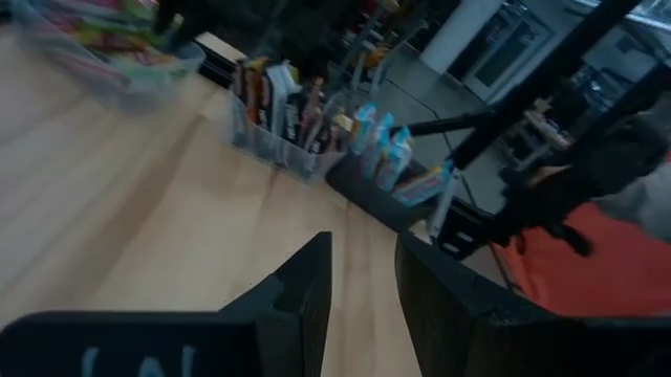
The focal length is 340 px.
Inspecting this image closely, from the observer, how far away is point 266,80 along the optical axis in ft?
1.54

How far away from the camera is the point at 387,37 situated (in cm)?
296.1

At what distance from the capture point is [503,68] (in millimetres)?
5401

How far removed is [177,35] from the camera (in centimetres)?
38.6

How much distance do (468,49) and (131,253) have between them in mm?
6033

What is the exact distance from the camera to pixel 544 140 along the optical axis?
4.51m

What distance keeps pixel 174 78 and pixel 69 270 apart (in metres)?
0.35

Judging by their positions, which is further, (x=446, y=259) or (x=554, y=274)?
(x=554, y=274)

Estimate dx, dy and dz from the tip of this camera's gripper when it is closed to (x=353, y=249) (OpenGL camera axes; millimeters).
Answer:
(14, -69, -406)

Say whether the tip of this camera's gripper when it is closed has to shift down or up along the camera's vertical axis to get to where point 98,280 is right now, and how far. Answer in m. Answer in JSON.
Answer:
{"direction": "down", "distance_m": 0.057}

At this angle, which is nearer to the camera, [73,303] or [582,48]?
[73,303]

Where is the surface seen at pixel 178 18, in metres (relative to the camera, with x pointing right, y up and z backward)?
(-0.194, 0.211, -0.410)

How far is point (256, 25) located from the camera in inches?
14.24

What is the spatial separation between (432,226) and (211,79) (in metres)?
0.51

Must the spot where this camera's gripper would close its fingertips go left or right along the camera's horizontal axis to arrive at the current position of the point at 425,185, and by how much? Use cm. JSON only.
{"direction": "right", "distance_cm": 13.8}

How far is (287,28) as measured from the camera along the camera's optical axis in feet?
1.77

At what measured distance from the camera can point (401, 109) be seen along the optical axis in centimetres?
394.2

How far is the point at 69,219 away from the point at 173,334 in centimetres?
35.8

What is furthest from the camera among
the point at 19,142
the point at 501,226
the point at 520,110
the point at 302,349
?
the point at 501,226

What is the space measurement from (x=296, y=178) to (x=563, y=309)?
267.4cm

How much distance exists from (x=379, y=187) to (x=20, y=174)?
1.479 ft

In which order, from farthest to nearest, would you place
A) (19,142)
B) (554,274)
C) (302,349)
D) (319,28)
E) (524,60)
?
(524,60) → (554,274) → (319,28) → (19,142) → (302,349)

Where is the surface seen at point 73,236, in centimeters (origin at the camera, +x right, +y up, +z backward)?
(-23.7, -4.0, -30.1)

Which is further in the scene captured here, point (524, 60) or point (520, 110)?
point (524, 60)

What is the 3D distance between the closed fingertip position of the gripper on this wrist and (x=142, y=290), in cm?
27.8

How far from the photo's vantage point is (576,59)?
0.57 m

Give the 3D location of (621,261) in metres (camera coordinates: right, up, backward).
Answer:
(1.905, -0.470, -2.258)
